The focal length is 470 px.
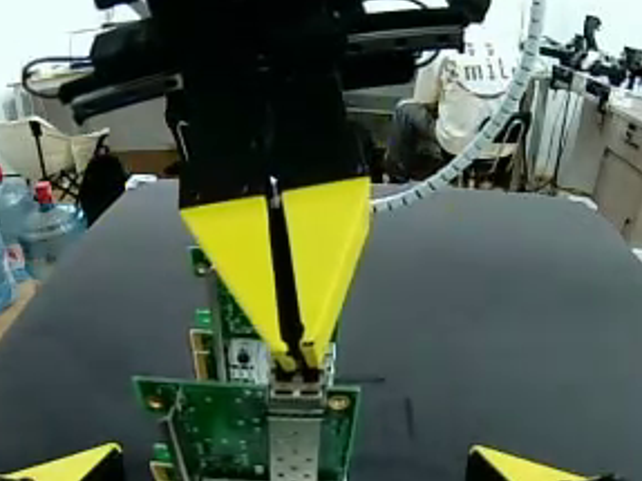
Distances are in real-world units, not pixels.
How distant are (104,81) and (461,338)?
330 mm

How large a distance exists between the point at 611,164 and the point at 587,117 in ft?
0.948

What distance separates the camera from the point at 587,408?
0.303m

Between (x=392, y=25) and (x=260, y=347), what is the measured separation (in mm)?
147

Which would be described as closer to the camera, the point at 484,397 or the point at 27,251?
the point at 484,397

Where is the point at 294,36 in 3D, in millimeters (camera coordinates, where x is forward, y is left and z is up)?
(142, 8, 66)

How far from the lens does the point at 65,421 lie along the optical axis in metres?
0.275

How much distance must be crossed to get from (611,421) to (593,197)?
6.527 ft

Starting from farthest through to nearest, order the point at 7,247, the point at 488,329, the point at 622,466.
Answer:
the point at 7,247 > the point at 488,329 > the point at 622,466

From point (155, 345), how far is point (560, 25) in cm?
313.0

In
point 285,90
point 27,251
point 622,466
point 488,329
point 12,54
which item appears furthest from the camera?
point 12,54

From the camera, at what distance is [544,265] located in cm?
48.3

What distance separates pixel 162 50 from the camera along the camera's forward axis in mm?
143

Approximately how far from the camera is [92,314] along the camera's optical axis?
38.5 cm

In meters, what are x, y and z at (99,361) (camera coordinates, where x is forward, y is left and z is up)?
(0.332, 0.174, -0.093)

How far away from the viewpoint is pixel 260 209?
0.113m

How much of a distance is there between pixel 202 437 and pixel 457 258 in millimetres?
400

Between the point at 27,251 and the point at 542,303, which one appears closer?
the point at 542,303

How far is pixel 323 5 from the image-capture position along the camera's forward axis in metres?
0.146

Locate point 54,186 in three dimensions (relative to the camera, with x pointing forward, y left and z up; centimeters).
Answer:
(193.5, 123.0, 27.3)

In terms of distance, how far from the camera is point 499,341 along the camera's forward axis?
0.373 metres

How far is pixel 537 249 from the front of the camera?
20.25 inches

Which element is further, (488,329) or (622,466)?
(488,329)
